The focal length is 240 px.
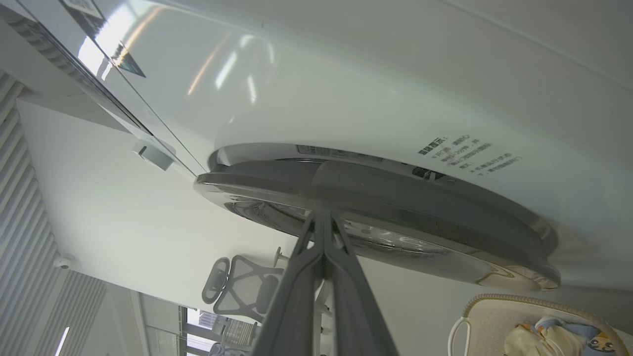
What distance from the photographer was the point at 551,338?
1.219 feet

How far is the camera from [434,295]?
2.516 ft

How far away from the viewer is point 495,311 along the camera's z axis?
467 mm

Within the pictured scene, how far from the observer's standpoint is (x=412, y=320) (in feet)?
2.726

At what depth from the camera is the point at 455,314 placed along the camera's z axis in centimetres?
66.8

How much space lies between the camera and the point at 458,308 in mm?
667

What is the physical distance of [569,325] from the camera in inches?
14.52

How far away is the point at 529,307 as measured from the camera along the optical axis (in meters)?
0.393

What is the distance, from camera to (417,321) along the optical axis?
2.642 ft
